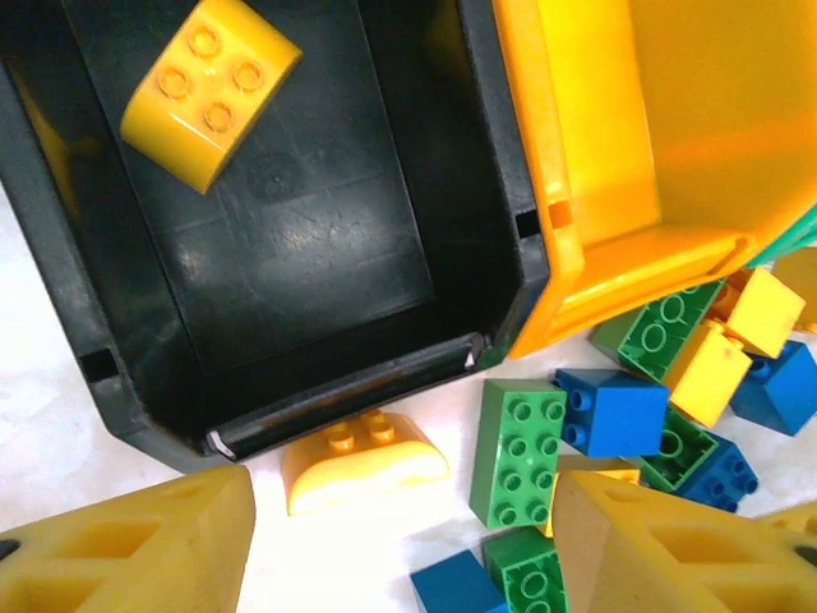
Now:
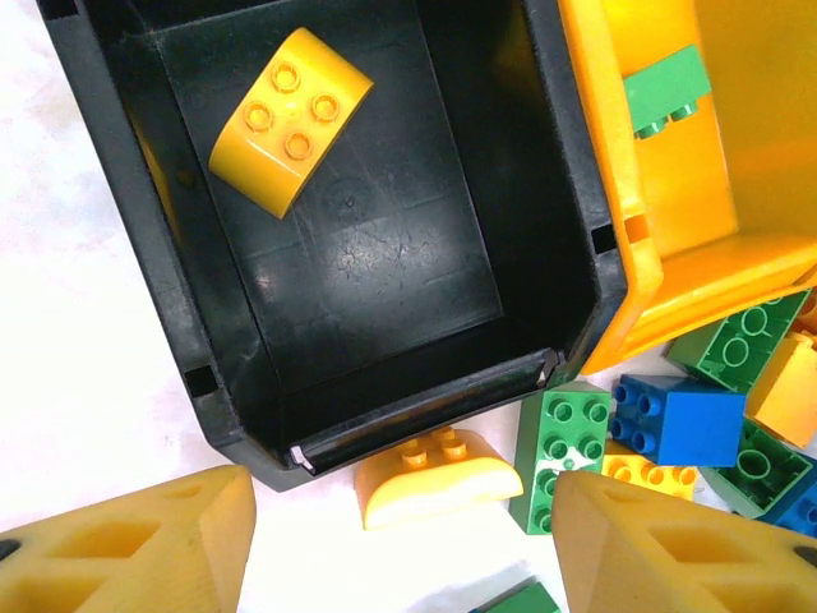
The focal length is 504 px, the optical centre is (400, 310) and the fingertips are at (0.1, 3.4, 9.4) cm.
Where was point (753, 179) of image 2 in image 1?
[677, 171]
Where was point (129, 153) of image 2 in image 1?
[7, 113]
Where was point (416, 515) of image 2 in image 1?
[341, 500]
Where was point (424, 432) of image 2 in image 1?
[351, 415]
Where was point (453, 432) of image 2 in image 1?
[382, 415]
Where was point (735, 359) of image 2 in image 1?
[653, 344]
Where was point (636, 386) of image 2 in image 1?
[569, 381]
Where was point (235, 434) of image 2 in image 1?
[139, 422]
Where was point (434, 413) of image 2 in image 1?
[361, 396]
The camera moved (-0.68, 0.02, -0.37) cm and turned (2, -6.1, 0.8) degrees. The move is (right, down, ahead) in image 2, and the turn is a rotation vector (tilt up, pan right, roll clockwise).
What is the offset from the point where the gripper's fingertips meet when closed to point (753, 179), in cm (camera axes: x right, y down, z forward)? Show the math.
Same point in image 1: (677, 171)
Lens distortion: small
Without the rotation = (677, 171) rotated by (-2, 6.1, -0.8) degrees = (746, 177)
Parallax in x = 746 − 753 = -7 px, too small to triangulate
Estimated depth ≈ 21.7 cm
Right of the camera ≈ 15.5 cm
Down from the camera ≈ -5.7 cm
Offset = (right, down, depth) − fingertips = (15.5, -5.7, 21.7) − (0.1, 3.4, 9.4) = (15.4, -9.1, 12.3) cm
Between the fingers? no
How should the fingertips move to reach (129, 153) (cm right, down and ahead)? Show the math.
Same point in image 1: (7, 113)
Lens distortion: small
Without the rotation = (7, 113) rotated by (-2, 6.1, -0.8) degrees = (89, 151)
Parallax in x = 89 − 129 = -40 px
Pixels from centre = 89 − 400 = -311 px
Depth = (focal length × move right − pixels from centre × move ahead) / parallax = (504 × (-0.68) − (-311) × (-0.37)) / (-40) = (-342.72 − 115.07) / (-40) = -457.79 / (-40) = 11.4 cm
Right of the camera = (x − centre x) × depth / focal length = (129 − 400) × 11.4 / 504 = -6.1 cm
Down from the camera = (y − centre y) × depth / focal length = (153 − 310) × 11.4 / 504 = -3.6 cm
Offset = (right, down, depth) − fingertips = (-6.1, -3.6, 11.4) − (0.1, 3.4, 9.4) = (-6.2, -7.0, 2.0) cm
Between the fingers? no
